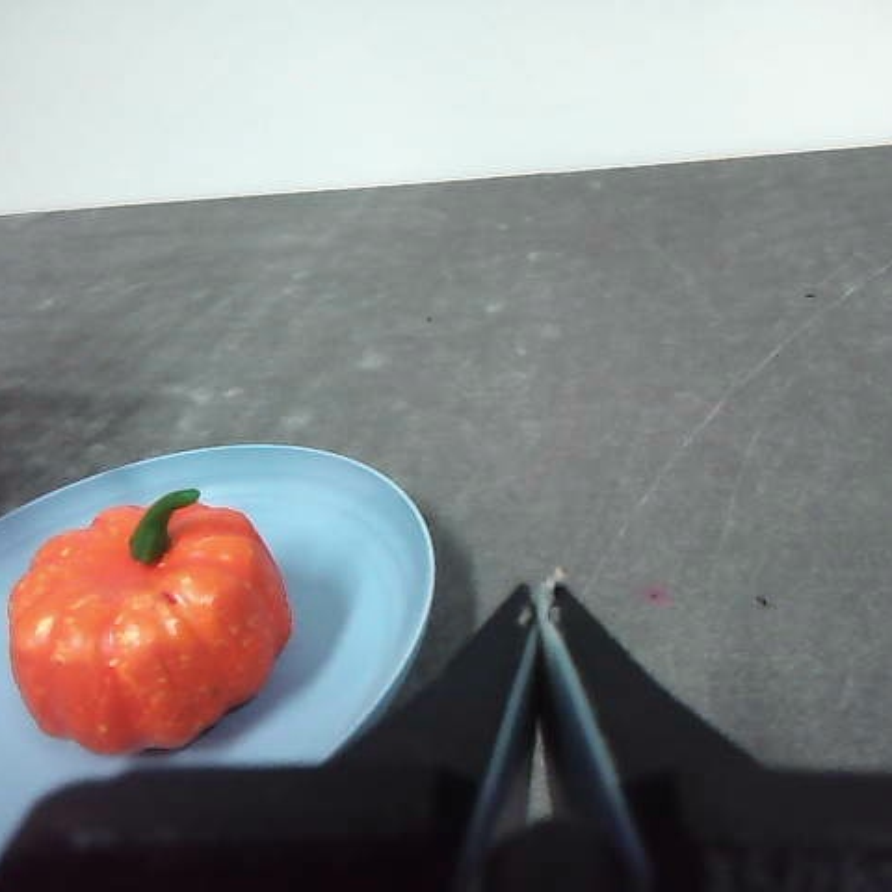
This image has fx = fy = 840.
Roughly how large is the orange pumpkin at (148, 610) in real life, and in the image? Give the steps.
Real size ≈ 7.8 cm
Endpoints: (137, 506), (164, 750)
Size in the image = √((164 − 137)² + (750 − 506)²) = 245 px
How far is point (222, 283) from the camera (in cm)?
59.5
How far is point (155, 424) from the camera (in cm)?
43.8
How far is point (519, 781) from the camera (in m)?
0.11
